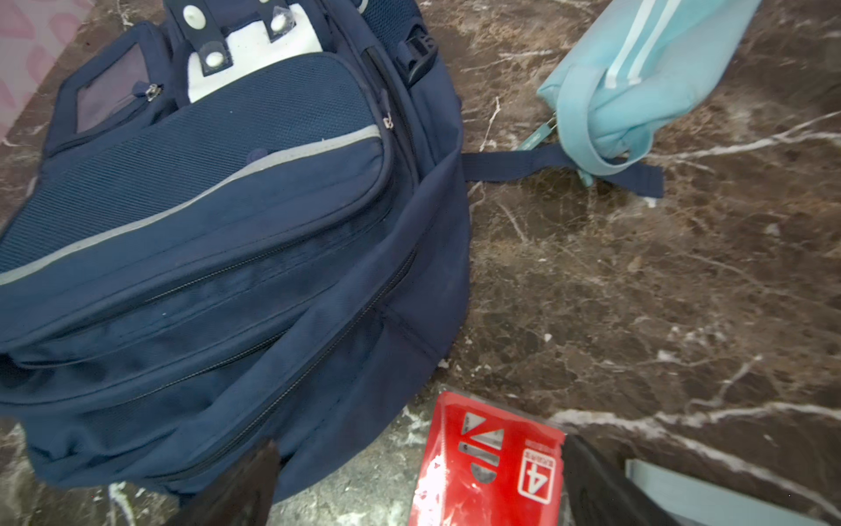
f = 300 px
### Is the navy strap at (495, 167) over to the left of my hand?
no

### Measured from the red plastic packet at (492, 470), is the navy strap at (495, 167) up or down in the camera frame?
up

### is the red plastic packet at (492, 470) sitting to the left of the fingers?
no

